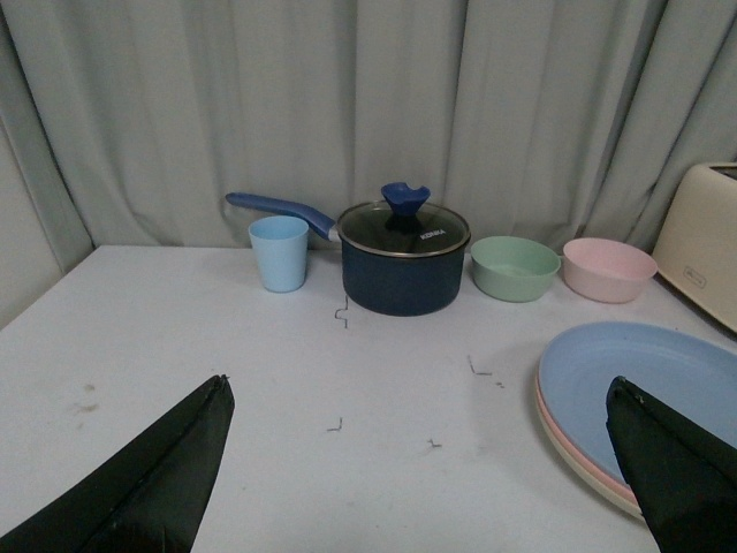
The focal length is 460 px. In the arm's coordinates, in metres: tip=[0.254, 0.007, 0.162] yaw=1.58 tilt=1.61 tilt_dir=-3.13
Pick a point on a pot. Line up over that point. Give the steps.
Pot: pixel (403, 242)
Spot straight below the gripper: below the image
Gap right in the image ~ 0.039 m
Gap up in the image ~ 0.424 m
Image right, in the arm's axes = (cos(yaw), sin(yaw)) = (cos(1.58), sin(1.58)) = (-0.009, 1.000)
Image up, in the arm's axes = (-sin(yaw), cos(yaw)) = (-1.000, -0.009)
Move = gap right * image right + gap up * image up = 0.039 * (-0.009, 1.000) + 0.424 * (-1.000, -0.009) = (-0.424, 0.035) m
New position = tip + move = (0.254, 0.007) + (-0.424, 0.035) = (-0.170, 0.042) m
Length of the move = sqrt((-0.424)**2 + 0.035**2) = 0.425 m
Lined up before the move (within 0.02 m)? 0.425 >= 0.02, so no
